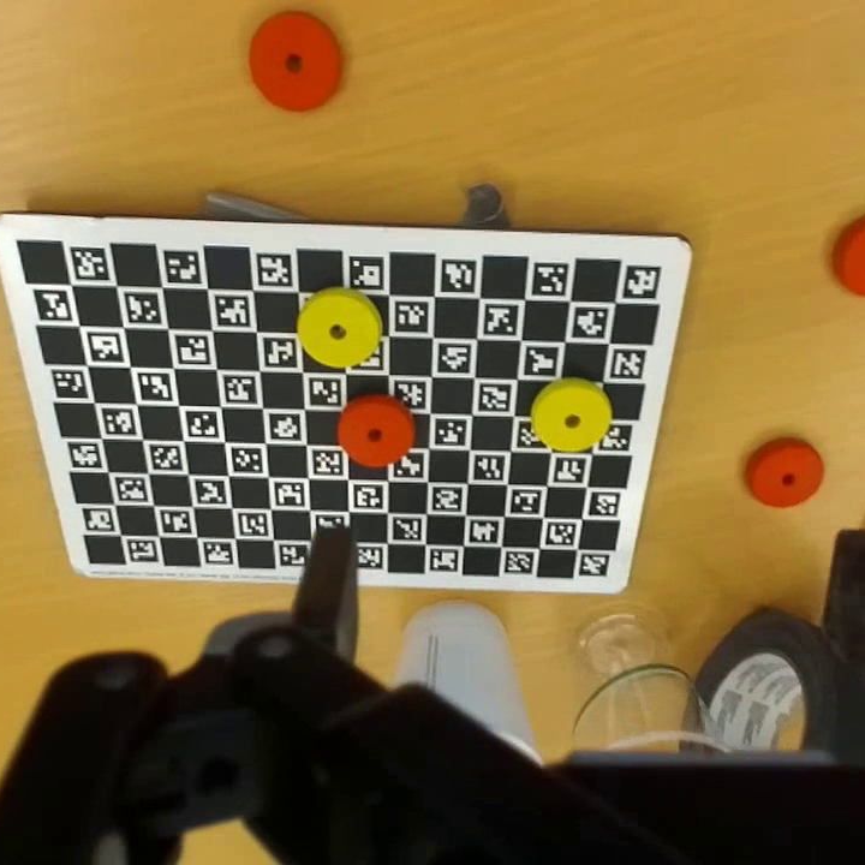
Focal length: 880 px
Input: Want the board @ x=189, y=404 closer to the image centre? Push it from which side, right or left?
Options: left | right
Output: left
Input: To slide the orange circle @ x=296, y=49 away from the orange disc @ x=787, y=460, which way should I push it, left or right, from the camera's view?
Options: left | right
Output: left
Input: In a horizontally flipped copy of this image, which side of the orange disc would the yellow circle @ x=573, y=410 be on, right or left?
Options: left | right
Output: right
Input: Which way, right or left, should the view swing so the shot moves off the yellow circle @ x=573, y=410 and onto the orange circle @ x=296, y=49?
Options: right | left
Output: left
